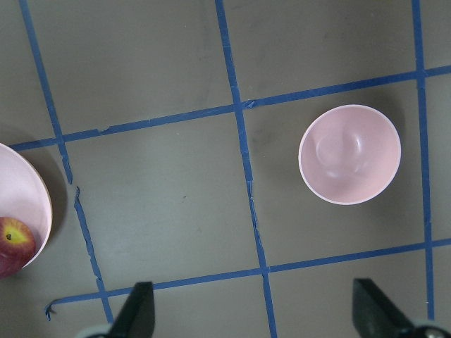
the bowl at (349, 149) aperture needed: 119 mm
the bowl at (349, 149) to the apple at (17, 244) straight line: 451 mm
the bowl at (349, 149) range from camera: 429 mm
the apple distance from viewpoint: 424 mm
